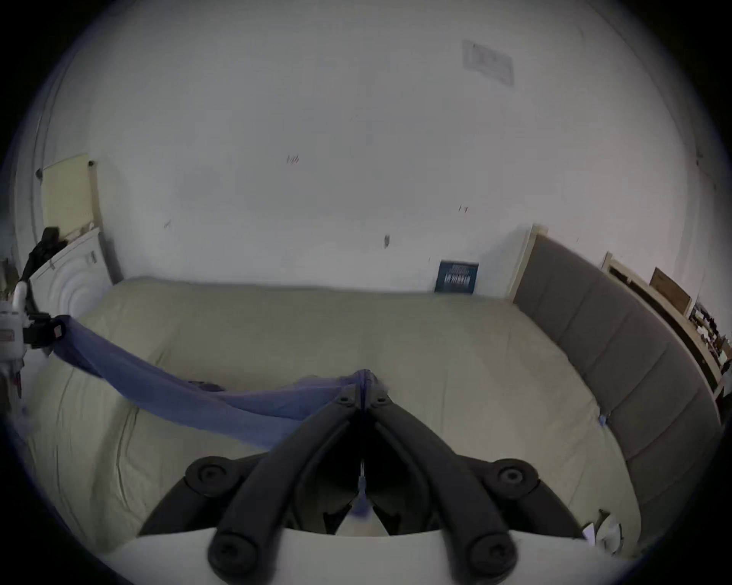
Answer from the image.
From where this photo was taken, how far away is the surface at (221, 126)? Report lengths in cm. Number only.
Answer: 50.5
Work out how far the surface at (488, 362) is from the camera's viewpoint. Report lengths in cm. Number only.
Answer: 48.1
How far from the surface at (357, 121) is the surface at (354, 227)? Report lengths in cm. Number only.
Answer: 37.1
The surface at (426, 320) — depth? Report lengths in cm. Number only.
Answer: 63.1
